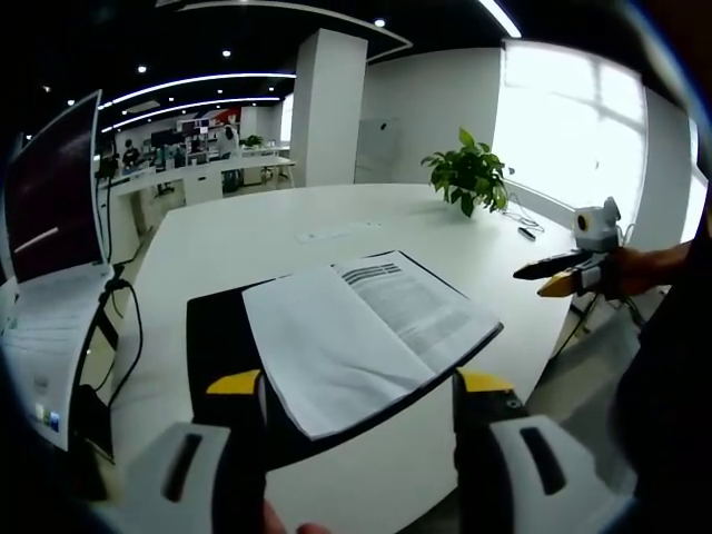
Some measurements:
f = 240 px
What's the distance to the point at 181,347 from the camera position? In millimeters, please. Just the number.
261
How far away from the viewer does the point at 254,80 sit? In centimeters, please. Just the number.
437
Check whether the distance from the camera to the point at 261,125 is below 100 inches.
no
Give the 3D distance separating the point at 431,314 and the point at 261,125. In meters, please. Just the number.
8.02
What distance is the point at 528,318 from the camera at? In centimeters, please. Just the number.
38
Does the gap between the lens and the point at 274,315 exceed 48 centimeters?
no
